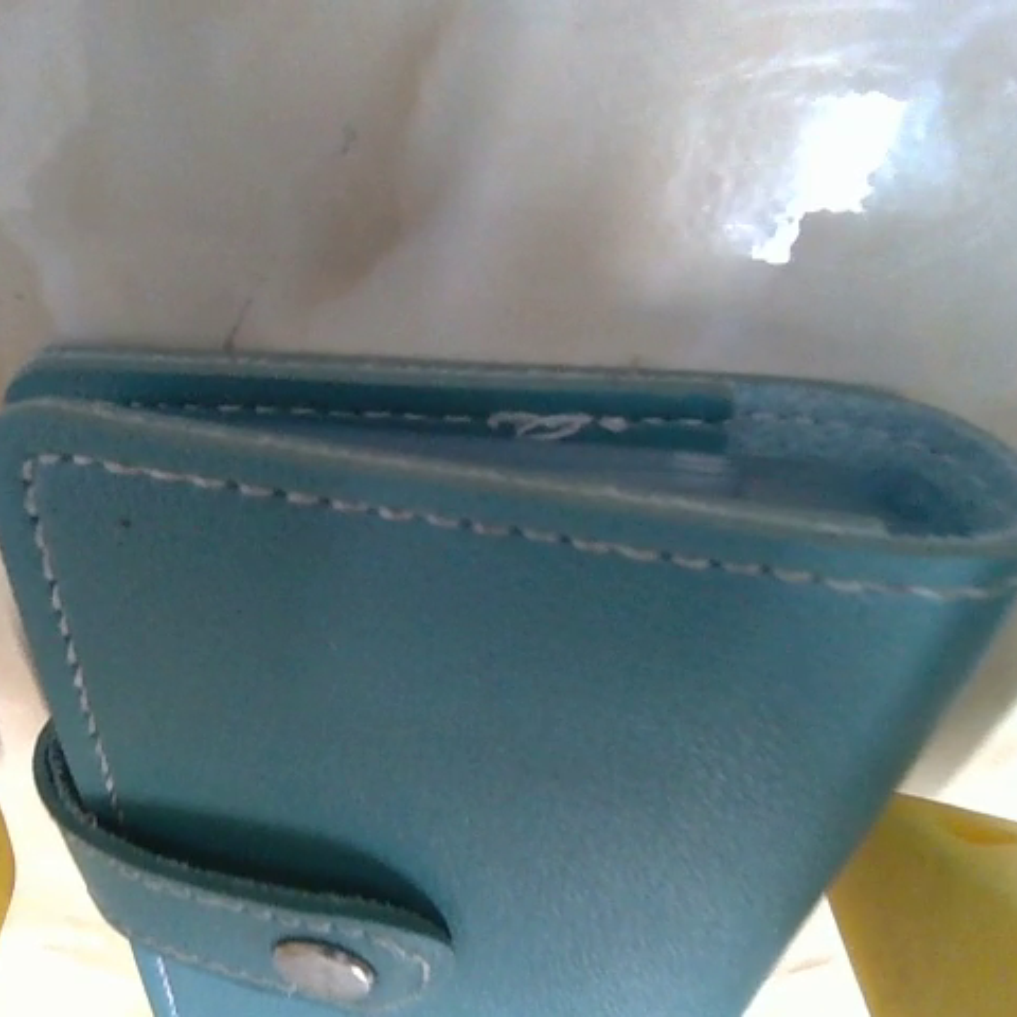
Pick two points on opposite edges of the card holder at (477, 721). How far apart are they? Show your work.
Actual span ≈ 6.6 cm
Opposite edges: (39, 679), (938, 712)
Apparent span = √((938 - 39)² + (712 - 679)²) = 900 px
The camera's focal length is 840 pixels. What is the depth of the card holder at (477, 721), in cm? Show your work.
Depth = focal length × actual span / apparent span = 840 × 6.6 / 900 = 6.2 cm
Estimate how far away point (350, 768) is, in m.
0.066
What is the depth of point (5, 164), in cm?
5.8
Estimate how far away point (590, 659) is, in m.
0.056
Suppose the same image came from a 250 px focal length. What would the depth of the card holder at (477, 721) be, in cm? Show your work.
Depth = focal length × actual span / apparent span = 250 × 6.6 / 900 = 1.8 cm
